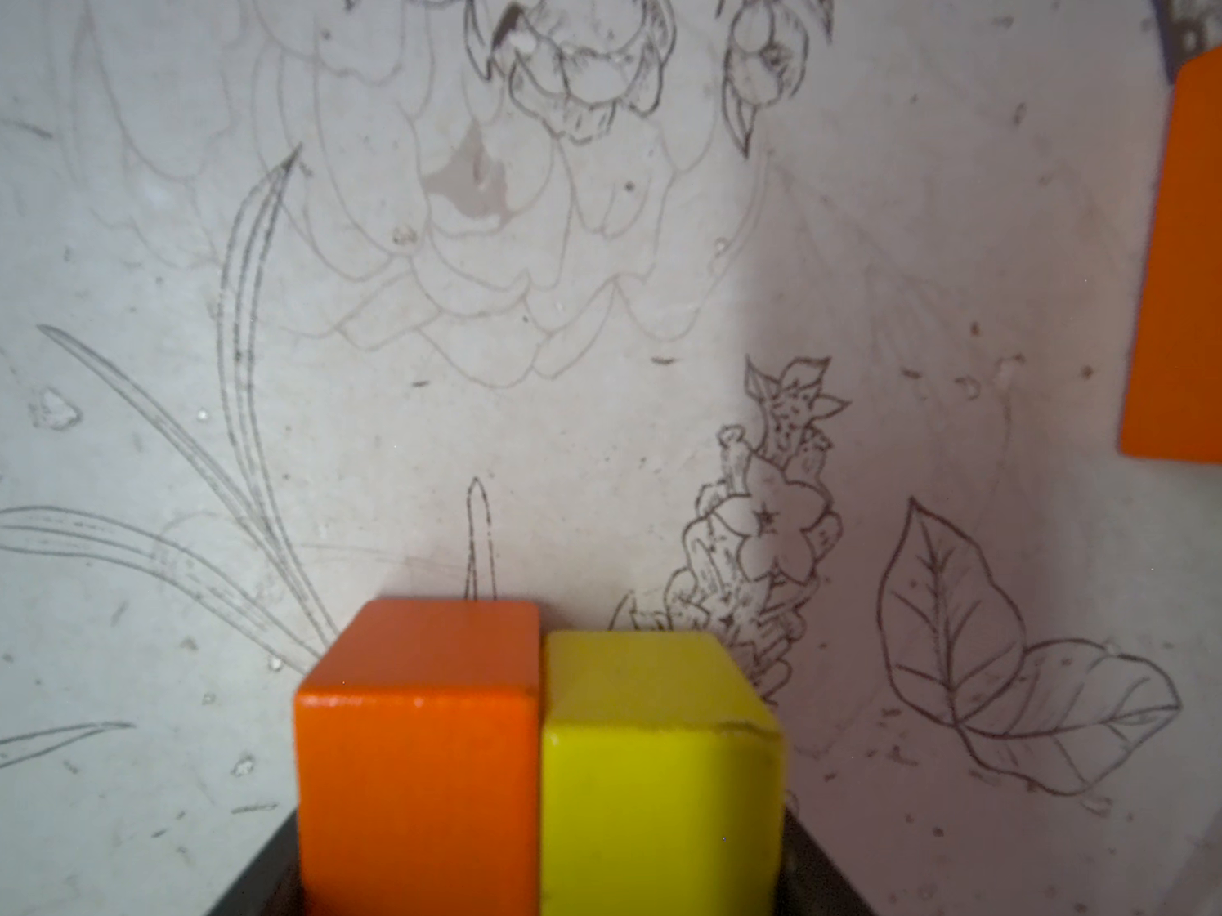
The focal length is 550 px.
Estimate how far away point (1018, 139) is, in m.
0.091
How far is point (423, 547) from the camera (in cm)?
9.5
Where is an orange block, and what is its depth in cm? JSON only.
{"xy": [421, 789], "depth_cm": 6.8}
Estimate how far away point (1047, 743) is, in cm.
10.4
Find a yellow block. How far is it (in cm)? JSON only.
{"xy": [658, 807], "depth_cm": 6.9}
